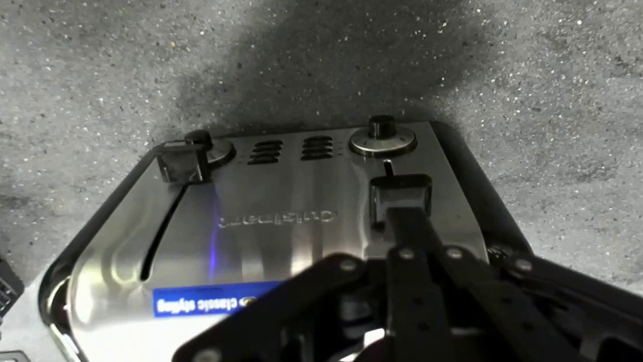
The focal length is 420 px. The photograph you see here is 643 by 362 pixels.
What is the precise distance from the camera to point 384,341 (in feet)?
0.302

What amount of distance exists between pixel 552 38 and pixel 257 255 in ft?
0.941

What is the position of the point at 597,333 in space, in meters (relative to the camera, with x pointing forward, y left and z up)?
(0.101, -0.067, -0.037)

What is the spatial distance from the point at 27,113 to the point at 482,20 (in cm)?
38.0

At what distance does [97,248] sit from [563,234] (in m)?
0.419

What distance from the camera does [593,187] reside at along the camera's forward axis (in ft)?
1.303

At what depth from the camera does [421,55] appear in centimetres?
33.7

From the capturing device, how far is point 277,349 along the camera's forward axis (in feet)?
0.295

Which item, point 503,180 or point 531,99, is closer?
point 531,99

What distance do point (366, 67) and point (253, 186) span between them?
14.2cm

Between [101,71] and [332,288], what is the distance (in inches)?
12.41

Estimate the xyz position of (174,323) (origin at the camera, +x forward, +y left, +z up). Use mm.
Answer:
(213, 74, -72)

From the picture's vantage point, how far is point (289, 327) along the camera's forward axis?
0.095 meters

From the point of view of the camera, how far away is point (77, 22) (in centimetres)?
32.4

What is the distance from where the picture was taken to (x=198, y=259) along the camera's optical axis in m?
0.219

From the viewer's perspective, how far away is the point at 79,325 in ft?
0.715

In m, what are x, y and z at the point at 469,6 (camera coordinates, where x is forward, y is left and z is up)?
(0.319, -0.112, 0.132)

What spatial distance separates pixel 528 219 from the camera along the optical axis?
1.363 ft

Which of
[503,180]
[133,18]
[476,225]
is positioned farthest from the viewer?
[503,180]

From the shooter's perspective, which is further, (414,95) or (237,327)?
(414,95)

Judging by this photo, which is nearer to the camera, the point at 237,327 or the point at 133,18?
the point at 237,327

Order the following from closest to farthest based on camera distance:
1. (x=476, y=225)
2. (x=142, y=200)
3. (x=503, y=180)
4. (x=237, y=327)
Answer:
(x=237, y=327) < (x=476, y=225) < (x=142, y=200) < (x=503, y=180)

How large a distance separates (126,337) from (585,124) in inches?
15.23
